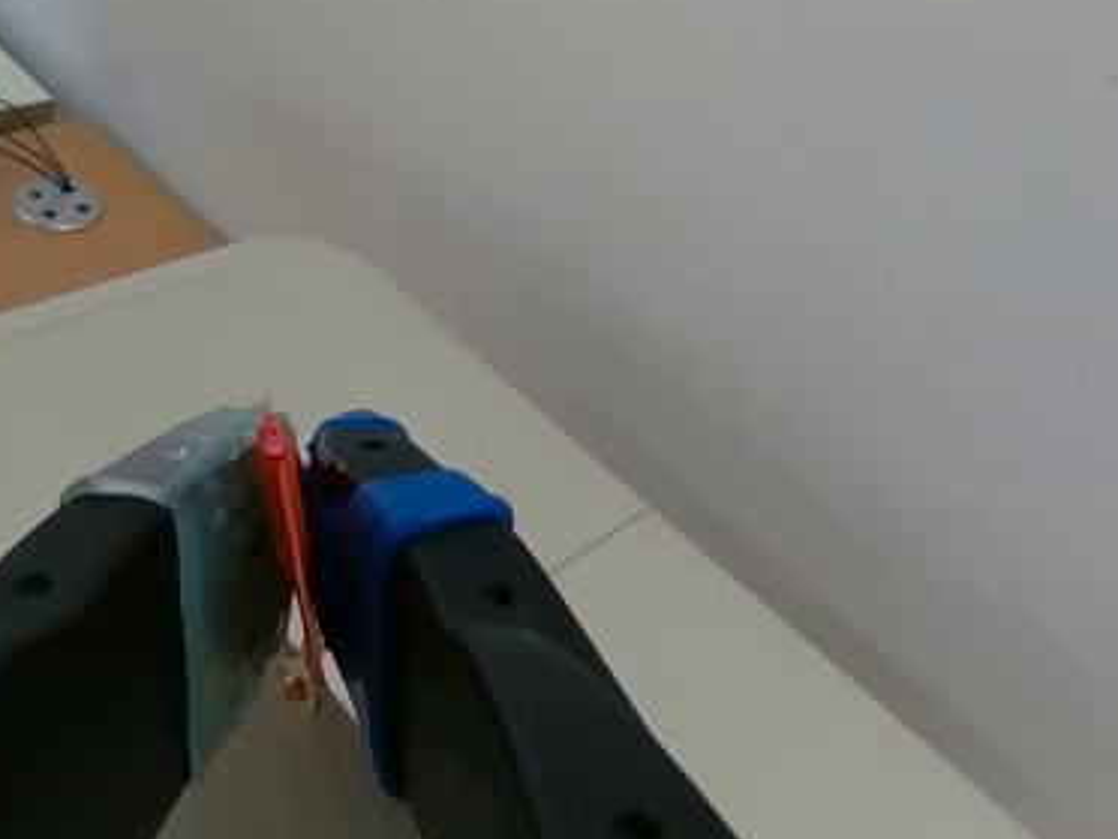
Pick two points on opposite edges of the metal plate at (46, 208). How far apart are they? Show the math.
True size ~ 7.2 cm
Edges: (16, 197), (99, 214)
Apparent size = sqrt((99 - 16)**2 + (214 - 197)**2) = 85 px
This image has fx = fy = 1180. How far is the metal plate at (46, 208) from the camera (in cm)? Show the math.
Depth = focal length * true size / apparent size = 1180 * 7.2 / 85 = 100.0 cm
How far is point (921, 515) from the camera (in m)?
0.65
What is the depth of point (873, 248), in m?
0.61
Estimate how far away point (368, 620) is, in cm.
10.5
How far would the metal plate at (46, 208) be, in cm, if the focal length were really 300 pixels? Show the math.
Depth = focal length * true size / apparent size = 300 * 7.2 / 85 = 25.4 cm
